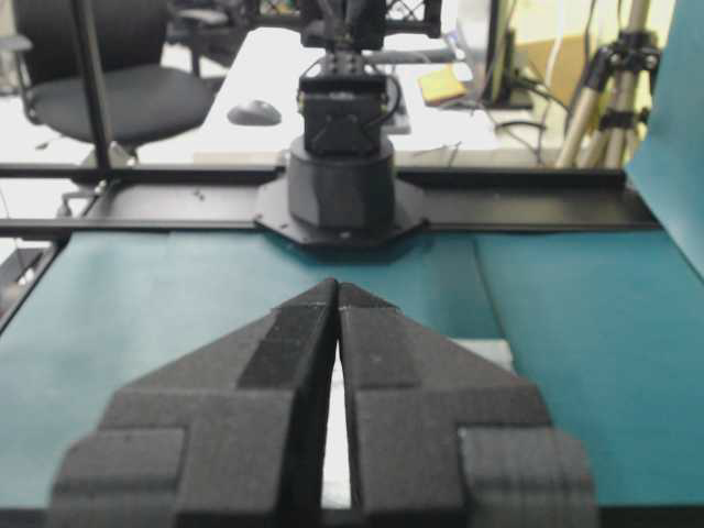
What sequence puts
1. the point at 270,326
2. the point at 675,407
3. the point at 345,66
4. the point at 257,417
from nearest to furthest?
1. the point at 257,417
2. the point at 270,326
3. the point at 675,407
4. the point at 345,66

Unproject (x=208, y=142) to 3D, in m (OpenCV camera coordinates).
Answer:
(-0.212, -0.200, 1.087)

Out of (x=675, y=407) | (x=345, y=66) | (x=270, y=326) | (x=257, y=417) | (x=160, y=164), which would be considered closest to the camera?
(x=257, y=417)

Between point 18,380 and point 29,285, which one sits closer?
point 18,380

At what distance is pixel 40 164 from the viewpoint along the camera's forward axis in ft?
3.024

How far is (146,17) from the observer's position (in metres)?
2.173

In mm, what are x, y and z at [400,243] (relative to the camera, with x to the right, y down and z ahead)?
(59, -34, 797)

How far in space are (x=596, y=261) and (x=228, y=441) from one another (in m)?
0.757

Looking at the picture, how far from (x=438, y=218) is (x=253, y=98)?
549mm

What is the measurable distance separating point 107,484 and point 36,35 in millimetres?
2363

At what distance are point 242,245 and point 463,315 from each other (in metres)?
0.259

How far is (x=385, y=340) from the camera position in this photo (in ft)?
0.354

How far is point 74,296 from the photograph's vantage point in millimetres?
690

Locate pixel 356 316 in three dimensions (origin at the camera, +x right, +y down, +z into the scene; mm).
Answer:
(2, 7, 125)

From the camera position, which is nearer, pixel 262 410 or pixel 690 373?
pixel 262 410

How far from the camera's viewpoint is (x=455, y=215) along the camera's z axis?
0.867 m

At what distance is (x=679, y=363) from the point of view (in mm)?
626

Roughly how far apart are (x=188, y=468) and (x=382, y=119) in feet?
2.163

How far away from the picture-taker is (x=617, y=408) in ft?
1.886

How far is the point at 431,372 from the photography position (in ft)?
0.306

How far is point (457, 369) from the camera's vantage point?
94mm

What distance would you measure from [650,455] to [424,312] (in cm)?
23.6

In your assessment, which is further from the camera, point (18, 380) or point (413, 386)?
point (18, 380)
